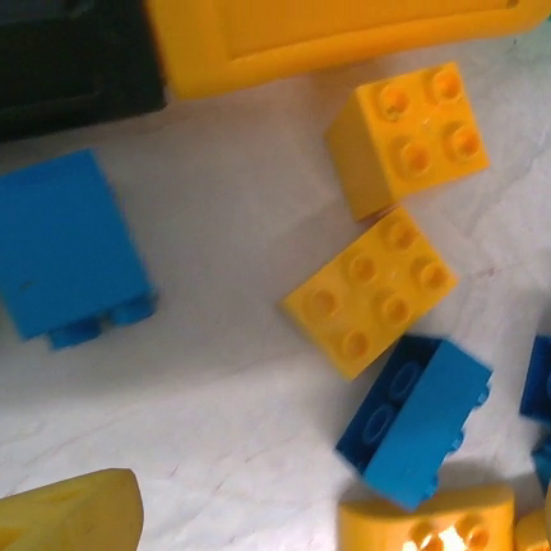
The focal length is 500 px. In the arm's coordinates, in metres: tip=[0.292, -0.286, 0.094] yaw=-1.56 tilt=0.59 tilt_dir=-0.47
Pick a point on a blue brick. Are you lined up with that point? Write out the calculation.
Blue brick: pixel (413, 418)
Going straight down, the gripper lands at: (274, 428)
Error right in the image ≈ 0.034 m
Error up in the image ≈ 0.007 m
Image right, in the arm's axes = (cos(yaw), sin(yaw)) = (cos(-1.56), sin(-1.56)) = (0.011, -1.000)
Image up, in the arm's axes = (-sin(yaw), cos(yaw)) = (1.000, 0.011)
Move = error right * image right + error up * image up = 0.034 * (0.011, -1.000) + 0.007 * (1.000, 0.011) = (0.007, -0.034) m
Goal = tip + move = (0.292, -0.286) + (0.007, -0.034) = (0.299, -0.320) m
Length of the move = sqrt(0.007^2 + (-0.034)^2) = 0.035 m
Lined up (within 0.02 m)? 0.035 >= 0.02, so no
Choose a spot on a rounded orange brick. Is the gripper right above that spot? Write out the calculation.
Rounded orange brick: pixel (425, 549)
Going straight down, the gripper lands at: (274, 428)
Error right in the image ≈ 0.044 m
Error up in the image ≈ -0.036 m
Image right, in the arm's axes = (cos(yaw), sin(yaw)) = (cos(-1.56), sin(-1.56)) = (0.011, -1.000)
Image up, in the arm's axes = (-sin(yaw), cos(yaw)) = (1.000, 0.011)
Move = error right * image right + error up * image up = 0.044 * (0.011, -1.000) + (-0.036) * (1.000, 0.011) = (-0.036, -0.044) m
Goal = tip + move = (0.292, -0.286) + (-0.036, -0.044) = (0.256, -0.330) m
Length of the move = sqrt((-0.036)^2 + (-0.044)^2) = 0.057 m
Lined up (within 0.02 m)? 0.057 >= 0.02, so no
